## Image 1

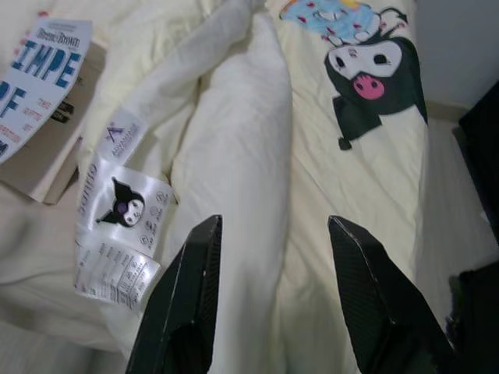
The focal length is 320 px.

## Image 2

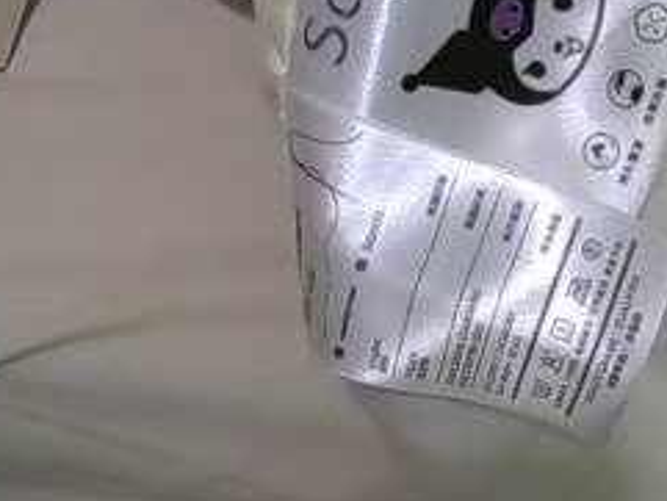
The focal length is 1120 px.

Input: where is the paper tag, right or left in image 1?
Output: Left.
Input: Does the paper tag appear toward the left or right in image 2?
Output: Right.
